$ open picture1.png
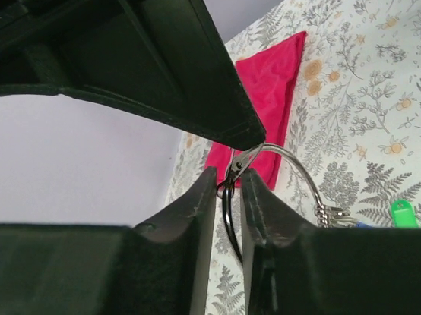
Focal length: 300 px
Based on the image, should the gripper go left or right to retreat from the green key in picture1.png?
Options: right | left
left
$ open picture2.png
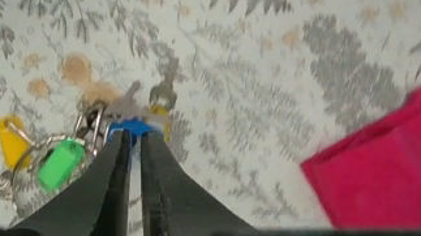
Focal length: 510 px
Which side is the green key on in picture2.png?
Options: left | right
left
